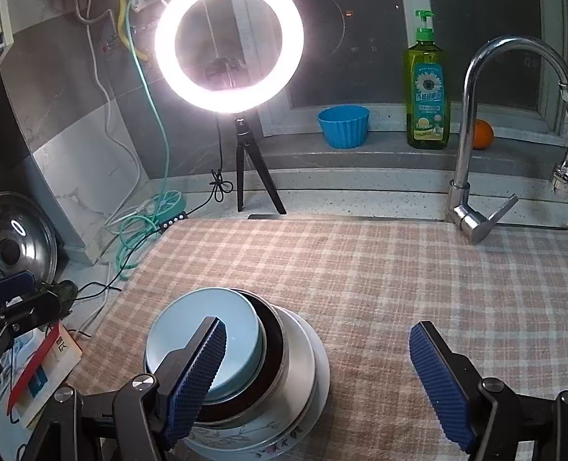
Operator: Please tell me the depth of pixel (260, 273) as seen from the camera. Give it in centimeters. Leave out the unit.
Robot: 44.7
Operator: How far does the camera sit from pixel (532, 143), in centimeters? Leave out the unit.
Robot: 48.7
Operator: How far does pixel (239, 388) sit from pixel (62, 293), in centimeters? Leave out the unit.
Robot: 62.0
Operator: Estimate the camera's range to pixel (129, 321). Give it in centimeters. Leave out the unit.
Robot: 43.0
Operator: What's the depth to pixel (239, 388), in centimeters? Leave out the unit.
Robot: 19.9
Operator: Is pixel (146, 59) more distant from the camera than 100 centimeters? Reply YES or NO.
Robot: NO
